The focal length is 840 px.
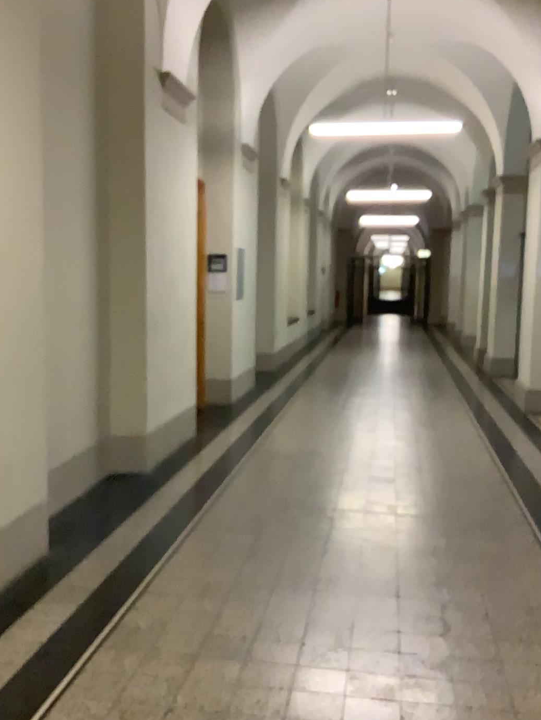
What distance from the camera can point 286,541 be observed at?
15.6 ft

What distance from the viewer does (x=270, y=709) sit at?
9.65ft

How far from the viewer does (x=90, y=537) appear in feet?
15.0

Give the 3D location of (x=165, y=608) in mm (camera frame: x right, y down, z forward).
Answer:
(-478, 1124, 3790)

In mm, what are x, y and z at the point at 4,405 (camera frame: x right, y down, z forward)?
(-1275, 215, 4015)

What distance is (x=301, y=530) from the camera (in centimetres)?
495

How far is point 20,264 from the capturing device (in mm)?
4140

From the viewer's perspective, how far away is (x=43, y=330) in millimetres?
4457

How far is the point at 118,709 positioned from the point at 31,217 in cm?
247

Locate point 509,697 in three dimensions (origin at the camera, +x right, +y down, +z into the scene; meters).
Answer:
(0.87, 1.24, 3.09)

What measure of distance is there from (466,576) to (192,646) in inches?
62.5

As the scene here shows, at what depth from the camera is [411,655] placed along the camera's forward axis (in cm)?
338

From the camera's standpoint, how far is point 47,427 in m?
4.58

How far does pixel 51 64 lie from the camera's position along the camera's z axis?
14.9ft
